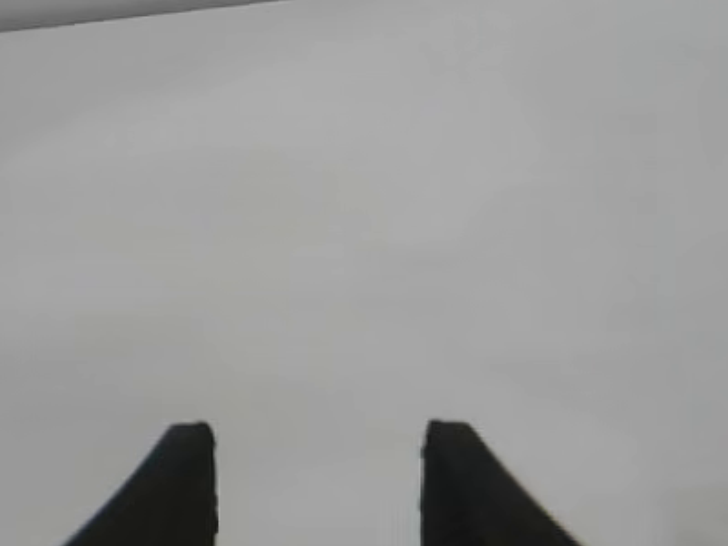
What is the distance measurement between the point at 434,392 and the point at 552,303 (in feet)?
0.181

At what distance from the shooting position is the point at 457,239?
35.8 centimetres

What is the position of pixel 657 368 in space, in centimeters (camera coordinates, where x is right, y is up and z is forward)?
(10.0, -3.3, 32.6)

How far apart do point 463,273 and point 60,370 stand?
15.2 centimetres

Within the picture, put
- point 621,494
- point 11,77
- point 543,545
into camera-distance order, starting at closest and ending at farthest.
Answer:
point 543,545
point 621,494
point 11,77

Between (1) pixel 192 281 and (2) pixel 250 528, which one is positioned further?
(1) pixel 192 281

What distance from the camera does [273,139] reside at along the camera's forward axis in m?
0.389

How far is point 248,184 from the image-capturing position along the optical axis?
37.8 cm

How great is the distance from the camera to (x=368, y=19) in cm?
42.1

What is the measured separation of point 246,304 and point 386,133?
9.5cm

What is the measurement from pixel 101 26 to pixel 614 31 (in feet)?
0.747

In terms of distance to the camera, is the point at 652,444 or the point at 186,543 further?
the point at 652,444

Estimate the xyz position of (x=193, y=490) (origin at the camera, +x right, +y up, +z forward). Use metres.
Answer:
(-0.018, -0.023, 0.100)

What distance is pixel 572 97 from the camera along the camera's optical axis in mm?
390

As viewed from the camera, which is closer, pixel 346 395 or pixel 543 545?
pixel 543 545

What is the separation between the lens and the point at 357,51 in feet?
1.348

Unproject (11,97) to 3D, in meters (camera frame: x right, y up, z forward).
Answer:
(-0.156, 0.078, 0.411)

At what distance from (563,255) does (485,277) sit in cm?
3.0

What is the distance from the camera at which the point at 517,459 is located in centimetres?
31.2

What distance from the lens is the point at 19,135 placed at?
399 mm

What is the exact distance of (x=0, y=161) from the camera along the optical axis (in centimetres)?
39.4

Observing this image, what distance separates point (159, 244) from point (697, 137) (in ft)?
0.703

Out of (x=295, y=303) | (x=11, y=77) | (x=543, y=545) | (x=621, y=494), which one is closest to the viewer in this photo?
(x=543, y=545)
